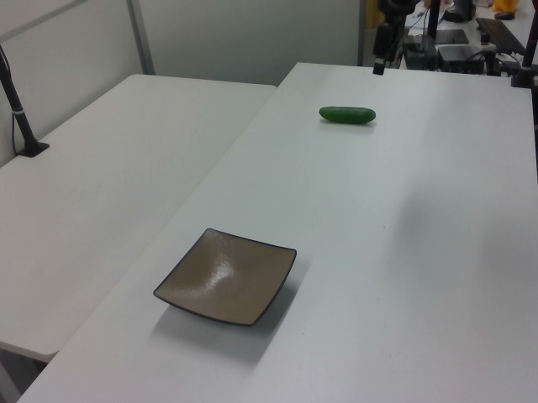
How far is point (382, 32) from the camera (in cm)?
98.2
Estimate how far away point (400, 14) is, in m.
0.986
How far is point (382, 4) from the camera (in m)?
0.992
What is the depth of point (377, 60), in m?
1.027
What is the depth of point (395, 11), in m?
0.983
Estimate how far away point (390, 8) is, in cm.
98.4
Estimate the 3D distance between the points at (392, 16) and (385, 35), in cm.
4.3
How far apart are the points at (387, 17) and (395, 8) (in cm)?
2.2
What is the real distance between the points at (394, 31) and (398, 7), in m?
0.050
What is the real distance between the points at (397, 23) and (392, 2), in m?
0.053
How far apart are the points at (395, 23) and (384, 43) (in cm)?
5.4
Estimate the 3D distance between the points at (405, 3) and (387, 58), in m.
0.155
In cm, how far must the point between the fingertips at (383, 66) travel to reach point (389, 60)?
4.4
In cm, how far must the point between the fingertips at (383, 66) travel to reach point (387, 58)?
4.4
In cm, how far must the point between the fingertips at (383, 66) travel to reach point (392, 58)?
4.4
